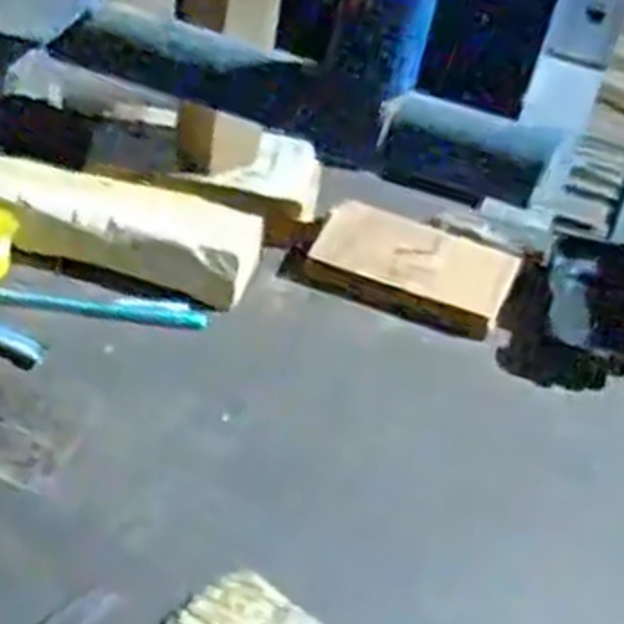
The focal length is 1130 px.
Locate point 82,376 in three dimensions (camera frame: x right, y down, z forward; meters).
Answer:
(-0.125, 0.035, 0.601)

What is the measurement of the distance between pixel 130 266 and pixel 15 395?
11.2 cm

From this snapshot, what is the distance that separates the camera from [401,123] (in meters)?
0.393

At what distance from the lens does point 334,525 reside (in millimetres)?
575

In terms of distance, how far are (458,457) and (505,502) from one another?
0.116 ft

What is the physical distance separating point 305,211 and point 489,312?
0.127 m

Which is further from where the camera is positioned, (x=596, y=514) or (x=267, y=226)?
(x=267, y=226)

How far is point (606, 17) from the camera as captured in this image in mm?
923

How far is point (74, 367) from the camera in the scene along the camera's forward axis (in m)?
0.605

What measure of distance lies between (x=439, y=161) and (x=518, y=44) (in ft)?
1.688

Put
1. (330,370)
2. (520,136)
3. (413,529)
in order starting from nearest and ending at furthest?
(520,136), (413,529), (330,370)

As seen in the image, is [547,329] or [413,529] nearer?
[413,529]

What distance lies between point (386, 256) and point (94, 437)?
222 millimetres

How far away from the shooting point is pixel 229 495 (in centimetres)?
56.6

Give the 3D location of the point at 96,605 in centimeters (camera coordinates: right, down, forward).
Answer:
(-9.7, 13.3, 49.6)

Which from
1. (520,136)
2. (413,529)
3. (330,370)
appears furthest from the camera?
(330,370)

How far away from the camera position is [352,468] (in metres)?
0.608

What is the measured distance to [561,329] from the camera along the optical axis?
0.692 m

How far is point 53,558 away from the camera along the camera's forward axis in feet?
1.670

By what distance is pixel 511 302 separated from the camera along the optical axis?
700 millimetres

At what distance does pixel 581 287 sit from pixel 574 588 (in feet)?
0.675

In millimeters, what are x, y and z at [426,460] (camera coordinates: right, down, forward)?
(61, 81, 622)
